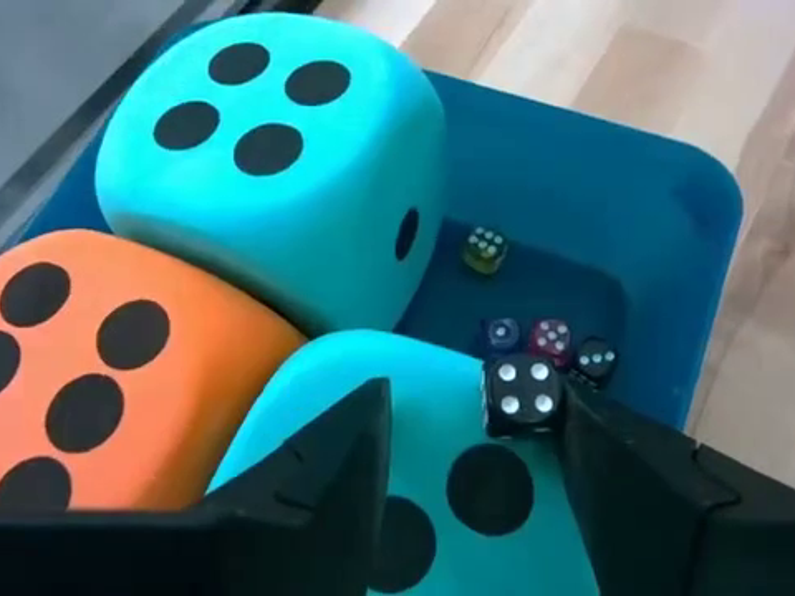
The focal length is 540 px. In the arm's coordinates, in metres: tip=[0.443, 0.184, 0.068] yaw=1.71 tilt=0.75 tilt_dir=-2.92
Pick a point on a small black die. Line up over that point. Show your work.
Small black die: pixel (522, 398)
Spot straight below the gripper: (476, 396)
Offset right in the image: about 0.009 m
Offset up in the image: about -0.003 m
Image right, in the arm's axes = (cos(yaw), sin(yaw)) = (cos(1.71), sin(1.71)) = (-0.139, 0.990)
Image up, in the arm's axes = (-sin(yaw), cos(yaw)) = (-0.990, -0.139)
Move = offset right * image right + offset up * image up = 0.009 * (-0.139, 0.990) + (-0.003) * (-0.990, -0.139) = (0.002, 0.009) m
Goal = tip + move = (0.443, 0.184) + (0.002, 0.009) = (0.445, 0.193) m
Length of the move = sqrt(0.002^2 + 0.009^2) = 0.009 m
Lined up before the move (within 0.02 m)? 0.009 < 0.02, so yes
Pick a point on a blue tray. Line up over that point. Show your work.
Blue tray: pixel (671, 216)
Spot straight below the gripper: (476, 396)
Offset right in the image: about 0.062 m
Offset up in the image: about 0.062 m
Image right, in the arm's axes = (cos(yaw), sin(yaw)) = (cos(1.71), sin(1.71)) = (-0.139, 0.990)
Image up, in the arm's axes = (-sin(yaw), cos(yaw)) = (-0.990, -0.139)
Move = offset right * image right + offset up * image up = 0.062 * (-0.139, 0.990) + 0.062 * (-0.990, -0.139) = (-0.070, 0.053) m
Goal = tip + move = (0.443, 0.184) + (-0.070, 0.053) = (0.373, 0.237) m
Length of the move = sqrt((-0.070)^2 + 0.053^2) = 0.088 m
Lined up before the move (within 0.02 m)? 0.088 >= 0.02, so no
